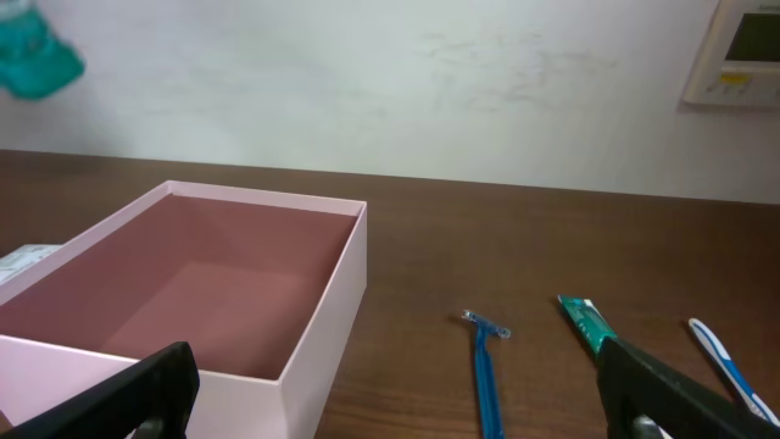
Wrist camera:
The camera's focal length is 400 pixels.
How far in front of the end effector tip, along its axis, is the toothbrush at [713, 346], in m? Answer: 0.178 meters
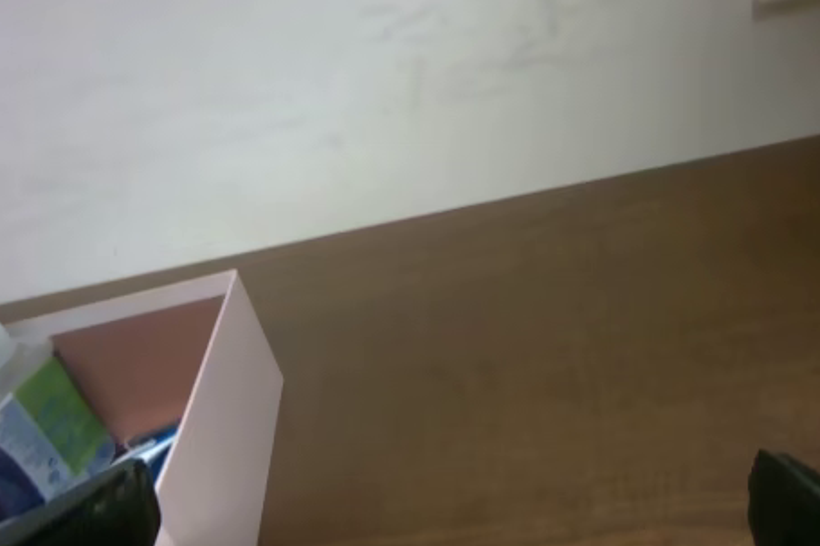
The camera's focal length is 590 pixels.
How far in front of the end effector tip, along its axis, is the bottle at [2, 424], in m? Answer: 0.159 meters
